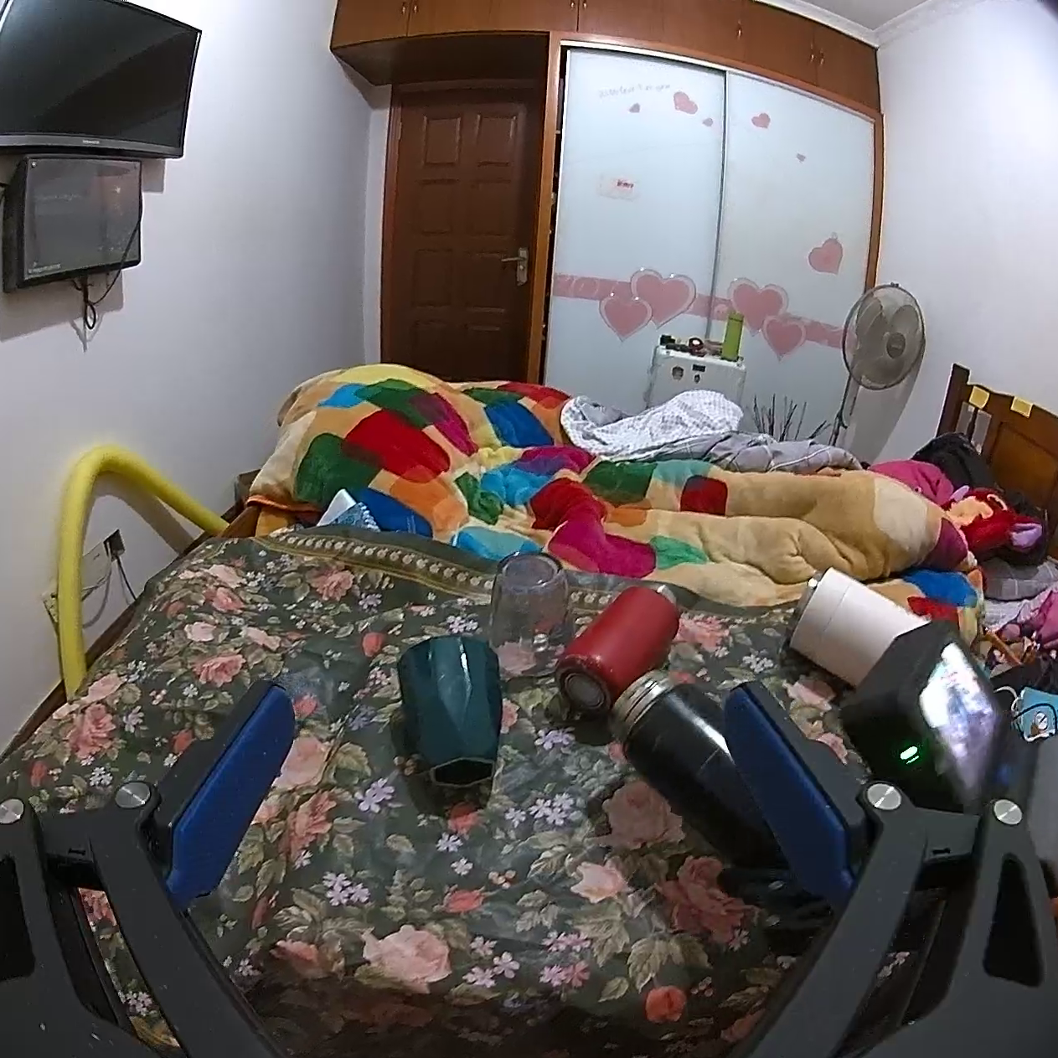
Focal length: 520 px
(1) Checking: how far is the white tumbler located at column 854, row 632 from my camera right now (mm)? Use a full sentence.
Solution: The white tumbler located at column 854, row 632 lies at roughly 362 millimetres from the camera.
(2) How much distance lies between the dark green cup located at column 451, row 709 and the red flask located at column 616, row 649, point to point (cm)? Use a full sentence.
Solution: The vector from the dark green cup located at column 451, row 709 to the red flask located at column 616, row 649 has a length of 12.8 centimetres.
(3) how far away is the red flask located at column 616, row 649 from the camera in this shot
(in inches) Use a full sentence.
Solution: The red flask located at column 616, row 649 is at a depth of 14.3 inches.
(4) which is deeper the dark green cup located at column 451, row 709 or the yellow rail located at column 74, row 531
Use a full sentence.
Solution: For the dark green cup located at column 451, row 709 versus the yellow rail located at column 74, row 531, the deeper object is the yellow rail.
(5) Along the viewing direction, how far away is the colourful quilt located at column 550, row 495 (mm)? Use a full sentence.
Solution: Along the camera's viewing axis, the colourful quilt located at column 550, row 495 is 846 millimetres out.
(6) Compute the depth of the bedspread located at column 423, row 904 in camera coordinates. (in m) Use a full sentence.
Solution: In camera coordinates, the bedspread located at column 423, row 904 has a depth of 0.245 metres.
